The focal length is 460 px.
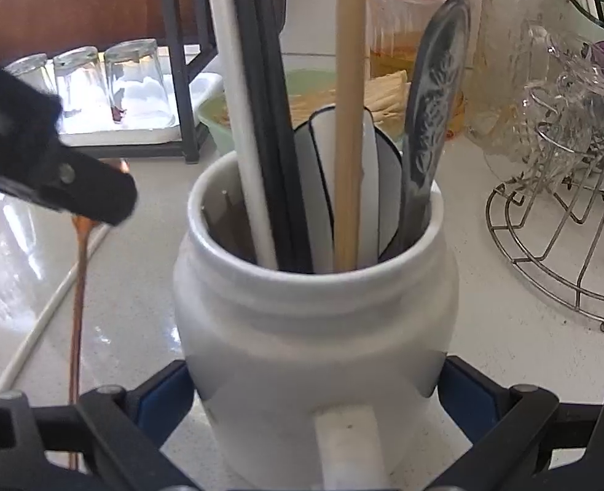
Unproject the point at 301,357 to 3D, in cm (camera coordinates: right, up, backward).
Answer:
(0.0, -2.1, -8.3)

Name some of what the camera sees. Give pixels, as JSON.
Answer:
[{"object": "white ceramic jar", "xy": [316, 321]}]

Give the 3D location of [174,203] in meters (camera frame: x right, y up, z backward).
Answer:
(-0.102, 0.034, -0.353)

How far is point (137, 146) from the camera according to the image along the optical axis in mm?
382

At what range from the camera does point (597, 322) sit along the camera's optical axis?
10.12 inches

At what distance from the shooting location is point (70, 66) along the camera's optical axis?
14.67 inches

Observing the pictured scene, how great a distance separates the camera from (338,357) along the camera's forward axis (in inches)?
3.27

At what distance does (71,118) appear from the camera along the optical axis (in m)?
0.367

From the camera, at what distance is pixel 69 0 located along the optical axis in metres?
0.337

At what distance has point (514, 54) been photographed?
31.6cm

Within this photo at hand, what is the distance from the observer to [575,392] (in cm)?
22.0

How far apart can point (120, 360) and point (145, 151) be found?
0.203 meters
